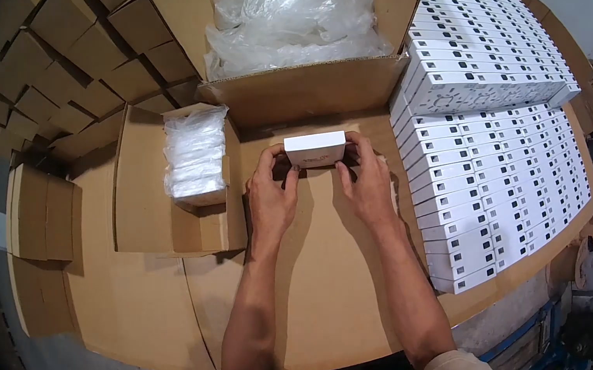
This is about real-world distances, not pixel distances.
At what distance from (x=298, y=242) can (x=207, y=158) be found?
0.189 metres

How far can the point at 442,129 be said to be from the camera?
31.7 cm

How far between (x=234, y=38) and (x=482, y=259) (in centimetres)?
46.1

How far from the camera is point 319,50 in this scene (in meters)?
0.297

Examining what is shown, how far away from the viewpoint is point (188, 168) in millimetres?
313

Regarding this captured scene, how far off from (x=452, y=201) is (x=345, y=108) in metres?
0.236

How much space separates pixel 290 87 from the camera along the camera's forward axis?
1.038 ft

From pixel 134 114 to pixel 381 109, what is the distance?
418 millimetres

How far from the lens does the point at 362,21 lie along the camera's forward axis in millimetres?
302

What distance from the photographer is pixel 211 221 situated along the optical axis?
0.386 m

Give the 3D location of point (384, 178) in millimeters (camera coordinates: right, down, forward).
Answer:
(125, -8, 324)

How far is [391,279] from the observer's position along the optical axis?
312 mm

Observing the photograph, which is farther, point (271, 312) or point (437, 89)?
point (271, 312)

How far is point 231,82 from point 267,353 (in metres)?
0.396

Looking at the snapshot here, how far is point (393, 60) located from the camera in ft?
0.927

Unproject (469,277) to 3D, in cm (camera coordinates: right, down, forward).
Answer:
(24.3, 13.9, 26.0)

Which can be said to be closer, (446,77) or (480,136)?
(446,77)

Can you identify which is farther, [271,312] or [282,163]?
[282,163]

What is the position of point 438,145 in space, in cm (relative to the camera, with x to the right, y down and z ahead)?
(21.2, -5.8, 31.1)

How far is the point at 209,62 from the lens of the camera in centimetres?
27.9

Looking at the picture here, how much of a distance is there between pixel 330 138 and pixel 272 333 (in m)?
0.304
